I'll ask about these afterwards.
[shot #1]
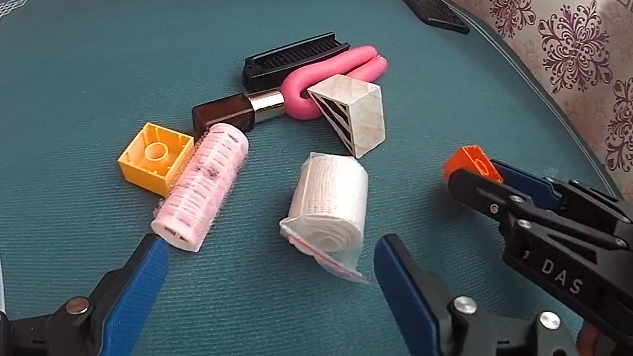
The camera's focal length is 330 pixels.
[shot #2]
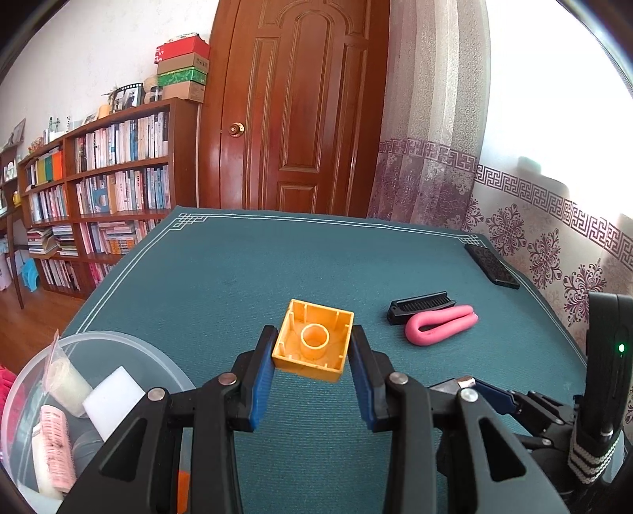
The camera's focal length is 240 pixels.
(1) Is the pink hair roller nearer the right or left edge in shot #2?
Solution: Right.
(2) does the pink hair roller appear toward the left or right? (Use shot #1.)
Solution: Left.
